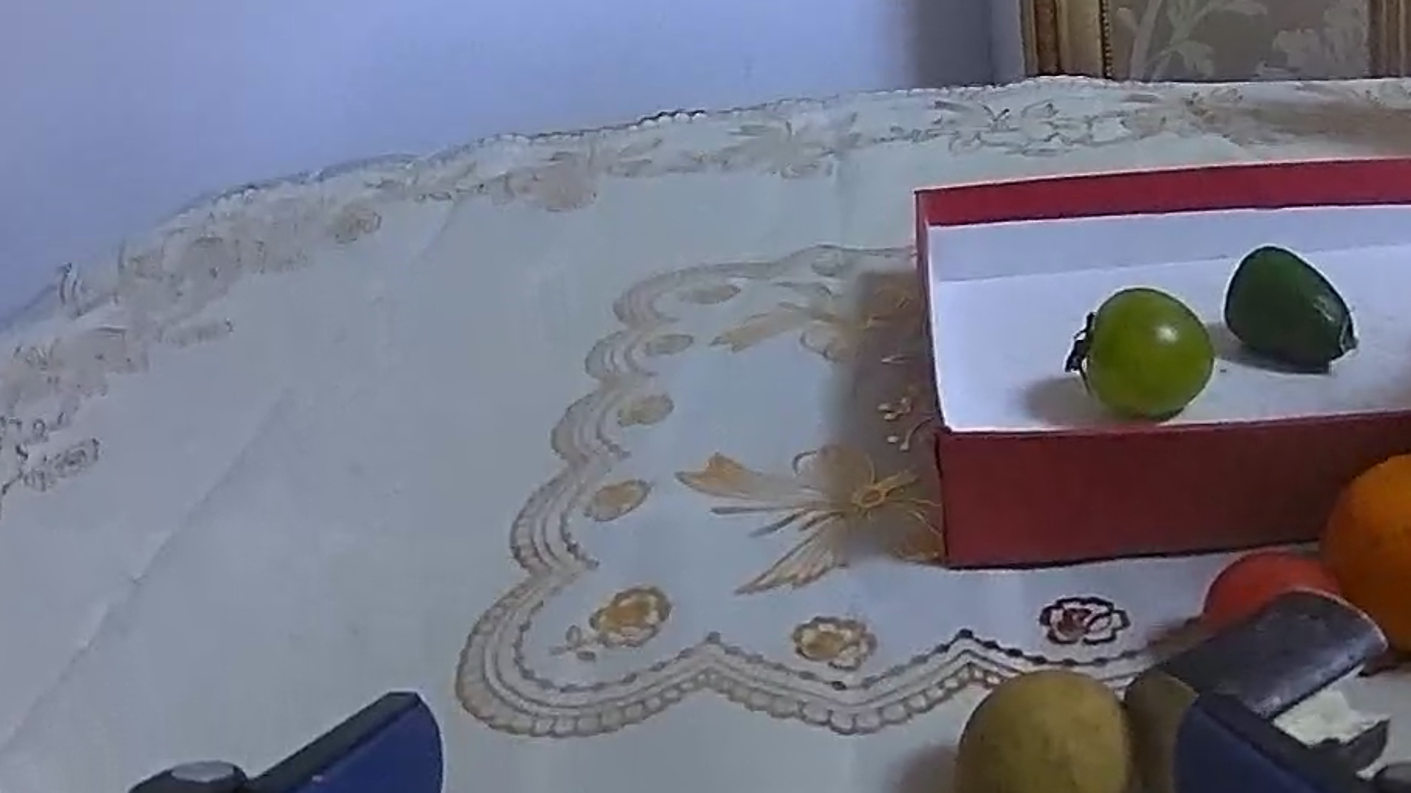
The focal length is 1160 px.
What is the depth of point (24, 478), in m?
0.359
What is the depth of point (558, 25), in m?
0.958
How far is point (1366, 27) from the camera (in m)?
0.961
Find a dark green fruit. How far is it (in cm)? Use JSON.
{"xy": [1286, 314], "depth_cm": 31.3}
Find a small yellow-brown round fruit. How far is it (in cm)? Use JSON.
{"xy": [1043, 742], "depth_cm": 17.4}
